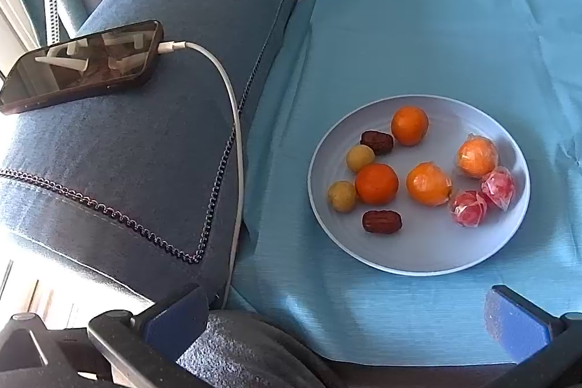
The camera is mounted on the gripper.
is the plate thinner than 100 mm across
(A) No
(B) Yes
(A) No
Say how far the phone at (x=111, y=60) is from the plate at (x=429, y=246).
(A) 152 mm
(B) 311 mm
(B) 311 mm
